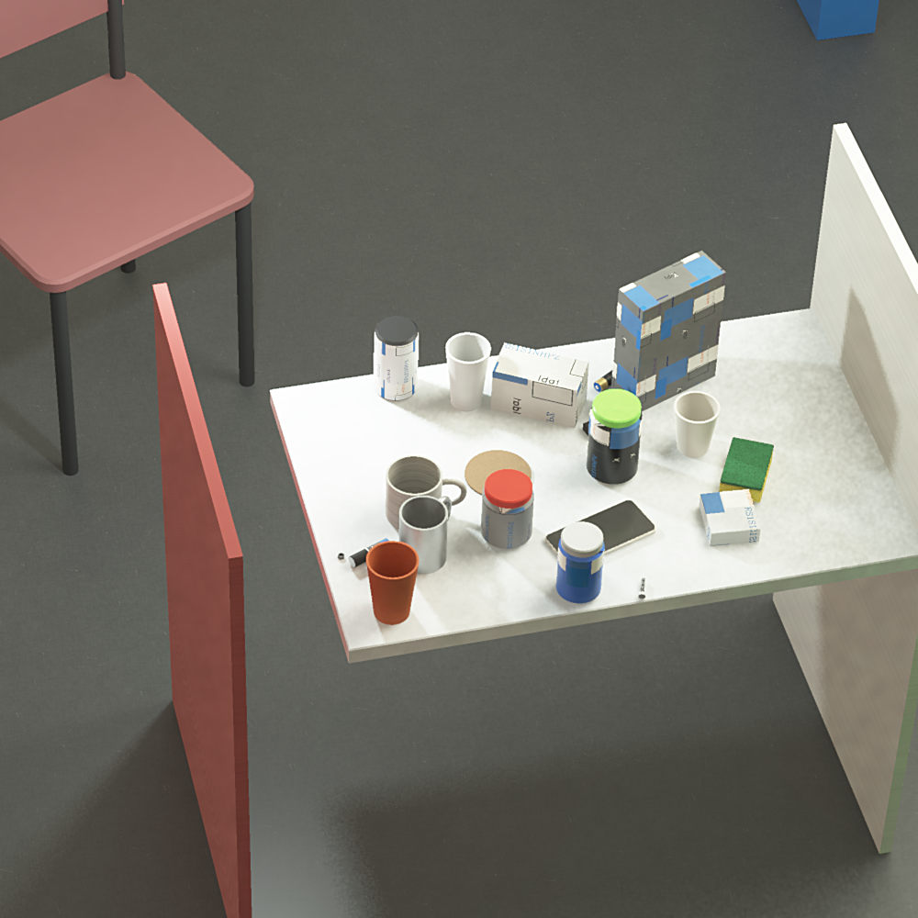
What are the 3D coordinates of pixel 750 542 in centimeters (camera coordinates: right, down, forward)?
(42.8, 12.2, 522.9)

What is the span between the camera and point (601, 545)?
16.644 feet

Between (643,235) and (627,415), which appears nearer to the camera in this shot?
(627,415)

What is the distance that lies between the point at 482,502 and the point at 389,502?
0.459 ft

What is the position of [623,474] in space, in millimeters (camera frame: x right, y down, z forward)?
(244, 22, 5290)

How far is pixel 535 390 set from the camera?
5.361 m

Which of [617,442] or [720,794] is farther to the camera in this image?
[720,794]

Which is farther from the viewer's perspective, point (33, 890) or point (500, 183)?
point (500, 183)

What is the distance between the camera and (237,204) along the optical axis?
20.004 feet

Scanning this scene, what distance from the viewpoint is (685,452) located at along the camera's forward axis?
5349 mm

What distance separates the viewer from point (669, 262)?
21.966 feet

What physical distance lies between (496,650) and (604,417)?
0.872 metres

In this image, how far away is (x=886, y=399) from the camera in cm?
530.4

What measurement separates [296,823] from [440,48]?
2.013 meters

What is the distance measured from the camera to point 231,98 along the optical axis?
7.005 meters

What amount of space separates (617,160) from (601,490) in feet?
5.653

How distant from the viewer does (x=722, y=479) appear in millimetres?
5277
